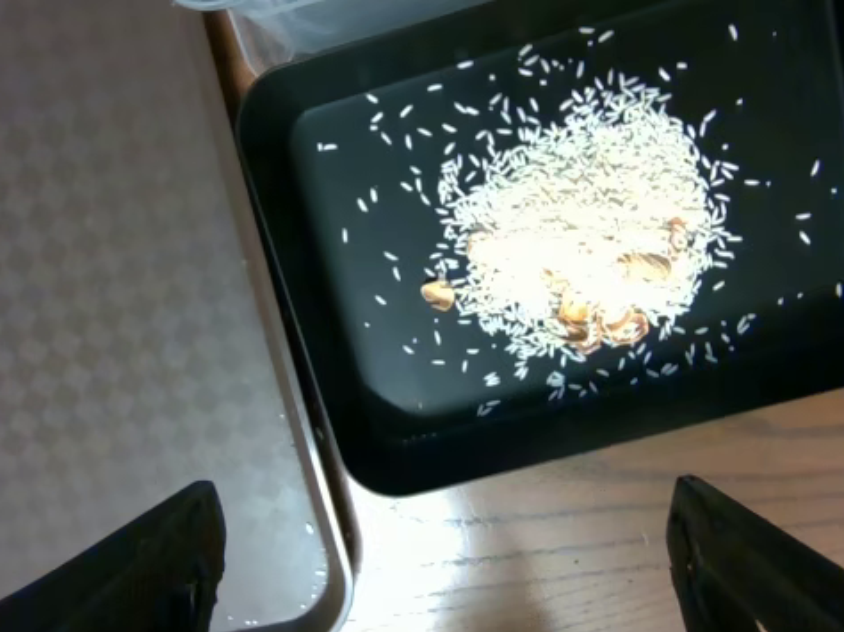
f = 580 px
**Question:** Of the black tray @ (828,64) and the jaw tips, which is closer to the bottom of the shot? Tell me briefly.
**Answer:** The jaw tips are nearer the bottom of the shot than the black tray @ (828,64).

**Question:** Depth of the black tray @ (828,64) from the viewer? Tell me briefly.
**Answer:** Estimated at 25.6 cm.

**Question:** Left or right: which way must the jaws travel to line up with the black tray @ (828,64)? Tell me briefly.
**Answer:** Looks like right.

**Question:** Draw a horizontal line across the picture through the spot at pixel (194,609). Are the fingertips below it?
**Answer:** No.

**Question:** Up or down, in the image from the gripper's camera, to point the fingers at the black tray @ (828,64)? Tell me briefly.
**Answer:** Nudge it up.

